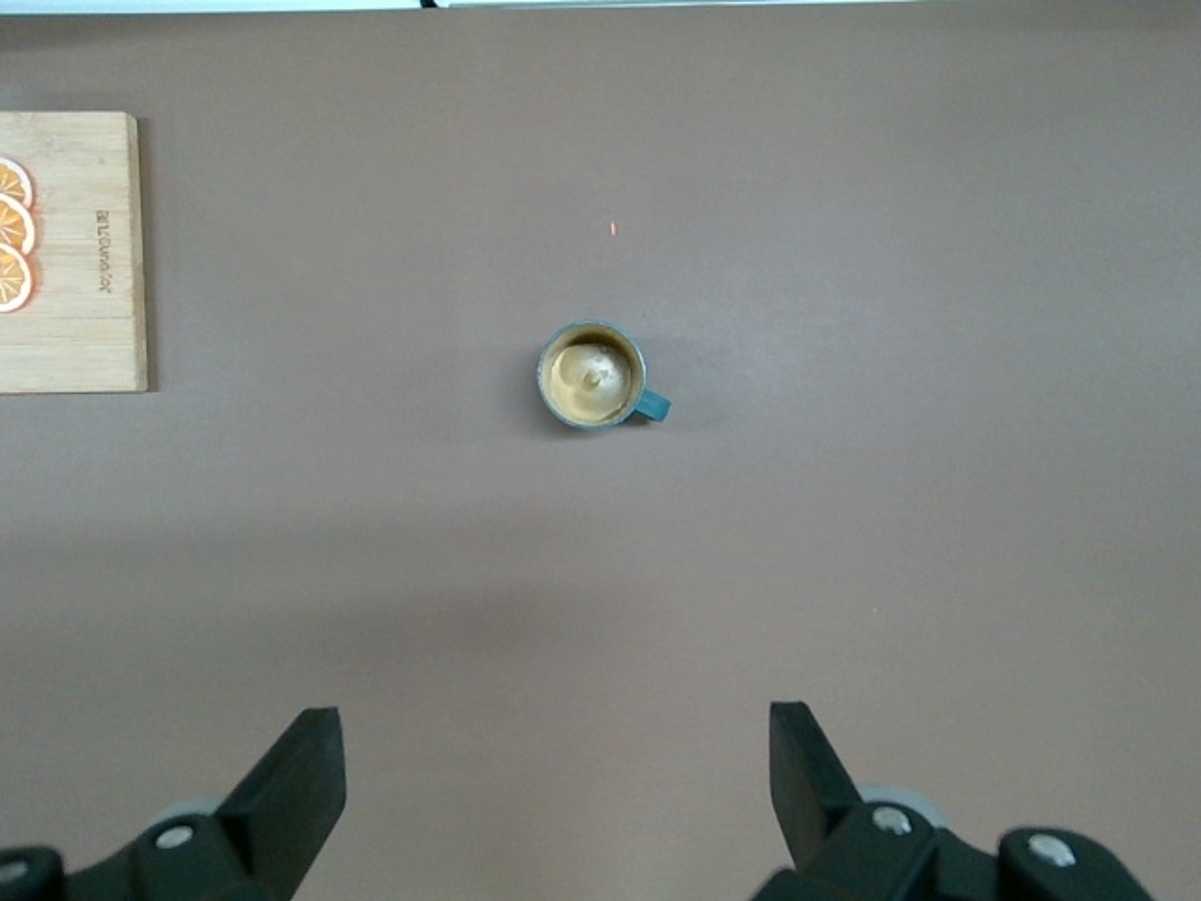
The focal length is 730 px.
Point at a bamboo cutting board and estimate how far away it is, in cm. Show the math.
Pixel: (72, 336)
Edge pixels: (73, 113), (73, 391)
Apparent size = 391 - 113 = 278 px
Real size ≈ 23.5 cm
Distance = focal length × real size / apparent size = 730 × 23.5 / 278 = 61.7 cm
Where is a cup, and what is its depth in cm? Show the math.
Pixel: (590, 366)
Edge pixels: (592, 319), (609, 427)
Apparent size = √((609 - 592)² + (427 - 319)²) = 109 px
Real size ≈ 9.0 cm
Distance = focal length × real size / apparent size = 730 × 9.0 / 109 = 60.3 cm
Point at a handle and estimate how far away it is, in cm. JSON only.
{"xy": [652, 404], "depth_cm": 61.7}
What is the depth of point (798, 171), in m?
0.632
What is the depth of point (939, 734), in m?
0.661
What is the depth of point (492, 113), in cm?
62.9
